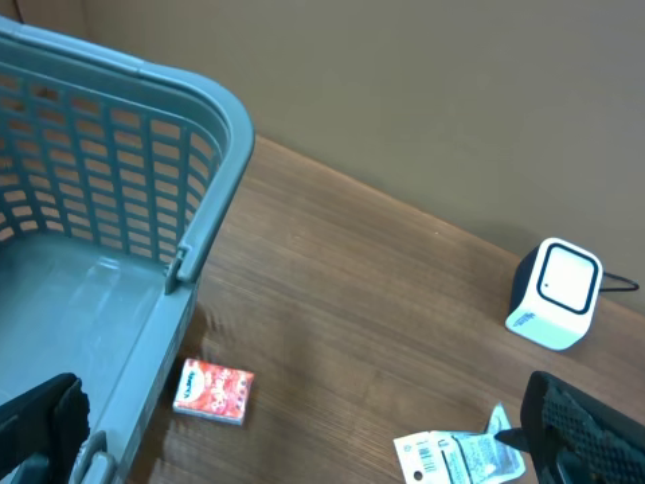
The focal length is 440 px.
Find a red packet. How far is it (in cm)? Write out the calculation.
Pixel: (214, 389)
Endpoints: (179, 384), (246, 399)
Apparent size = sqrt((246 - 179)^2 + (399 - 384)^2) = 69 px
Physical size: about 7.0 cm
Distance from the camera = focal length * physical size / apparent size = 440 * 7.0 / 69 = 44.6 cm
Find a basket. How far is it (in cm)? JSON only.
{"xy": [65, 148], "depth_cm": 39.2}
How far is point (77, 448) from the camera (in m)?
0.093
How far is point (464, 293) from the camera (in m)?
0.616
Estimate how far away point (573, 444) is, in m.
0.078
